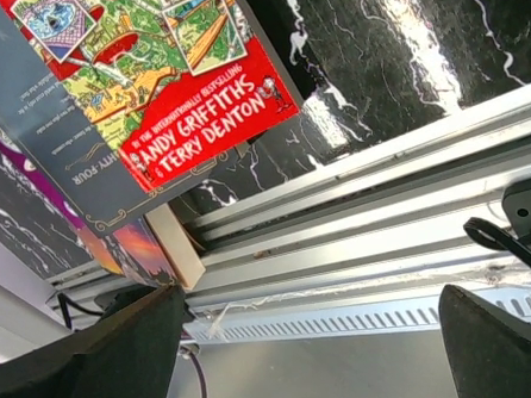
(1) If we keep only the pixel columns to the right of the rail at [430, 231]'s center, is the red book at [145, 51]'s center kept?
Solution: No.
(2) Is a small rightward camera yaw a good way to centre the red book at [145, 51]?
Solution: No.
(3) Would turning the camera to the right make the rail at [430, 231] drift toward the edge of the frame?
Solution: No.
